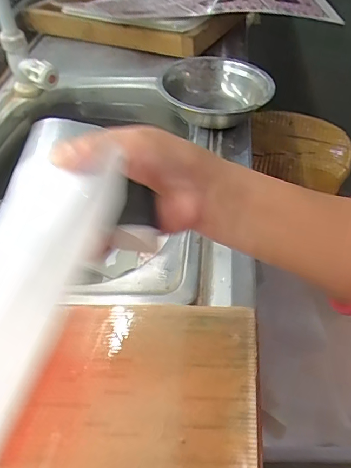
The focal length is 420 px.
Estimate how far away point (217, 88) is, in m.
0.590
